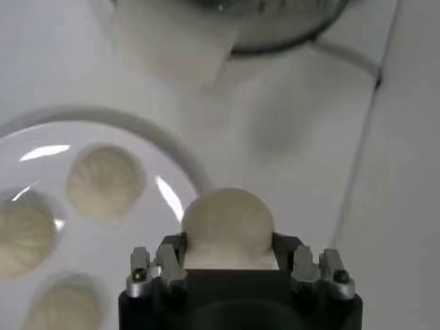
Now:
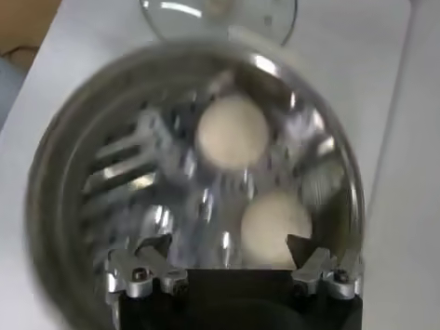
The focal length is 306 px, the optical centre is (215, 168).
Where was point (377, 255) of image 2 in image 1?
[378, 108]
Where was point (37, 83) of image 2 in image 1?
out of view
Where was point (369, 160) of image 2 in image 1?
[383, 21]
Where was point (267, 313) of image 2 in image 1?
on the gripper
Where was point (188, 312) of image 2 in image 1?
on the gripper
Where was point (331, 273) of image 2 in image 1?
on the gripper
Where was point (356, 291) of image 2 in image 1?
on the gripper
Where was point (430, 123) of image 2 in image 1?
out of view
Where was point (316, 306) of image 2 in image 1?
on the gripper
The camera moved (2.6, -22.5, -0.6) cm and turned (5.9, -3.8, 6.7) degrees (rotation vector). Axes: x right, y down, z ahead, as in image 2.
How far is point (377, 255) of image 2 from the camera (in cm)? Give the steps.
Match in image 1: (378, 108)
Lens distortion: small
Without the rotation = (378, 108) rotated by (-5.9, 3.8, -6.7) degrees = (395, 118)
Shift in y = 118 - 255 = -137 px
Pixels from centre = 118 - 168 = -50 px
Depth = (focal length * move down - pixels from centre * move ahead) / shift = (306 * (-22.5) - (-50) * (-0.6)) / (-137) = (-6885 - 30) / (-137) = -6915 / (-137) = 50.5 cm
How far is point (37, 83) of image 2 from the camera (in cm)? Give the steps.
Match in image 1: out of view, so can't triangulate
Estimated depth ≈ 44.8 cm
